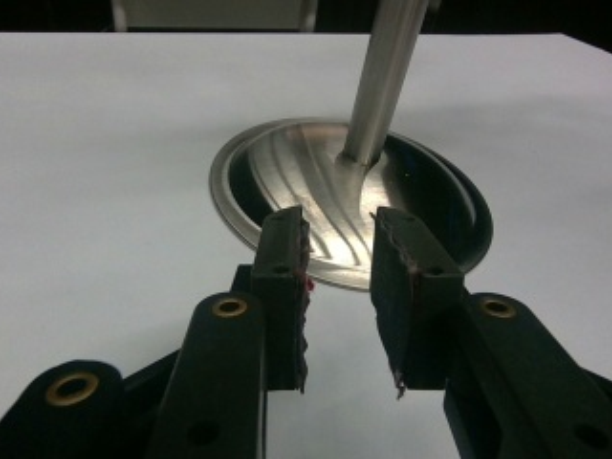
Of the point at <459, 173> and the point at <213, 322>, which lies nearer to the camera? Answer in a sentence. The nearer one is the point at <213, 322>.
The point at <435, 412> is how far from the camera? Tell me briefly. Somewhere near 130 millimeters.
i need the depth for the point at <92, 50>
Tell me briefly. Roughly 309 millimeters from the viewpoint.
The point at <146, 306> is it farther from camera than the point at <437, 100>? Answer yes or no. no
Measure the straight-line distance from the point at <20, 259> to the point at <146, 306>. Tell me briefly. About 53 millimeters apart.
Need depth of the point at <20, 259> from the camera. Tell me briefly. Maybe 150 millimeters.
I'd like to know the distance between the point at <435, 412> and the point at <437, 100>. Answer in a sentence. The distance is about 273 millimeters.
